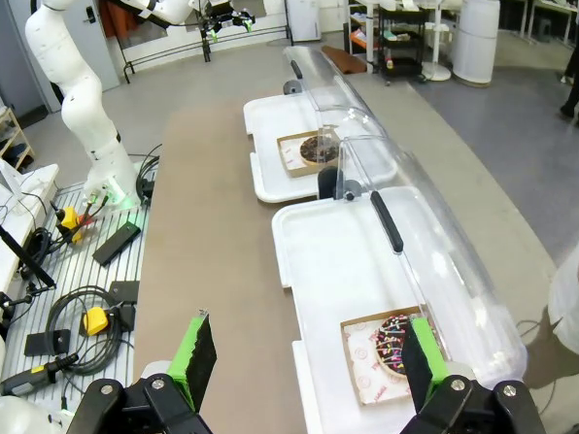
Camera-wise, point (280,46) or point (389,115), which is closer? Tell me briefly. It's point (389,115).
Using depth, how far is point (349,24) from point (487,343)? Tell me briefly. ~3.73 m
Of the two, point (349,24) and point (449,31), which is closest to the camera? Tell me briefly. Point (449,31), it seems.
Estimate the extra distance from the camera to point (455,10) compared with point (487,343). Tell me briefly. Close to 2.50 m.
Straight-line distance, point (449,31) to point (231,58)? Tell me briefly. They're about 2.27 m apart.
Not the pixel distance, the real one: how far is point (389,115) from point (455,10)? Tell me briefly. Roughly 1.56 m.
distance from camera to point (231,58)? Tell me briefly. About 3.56 m from the camera.
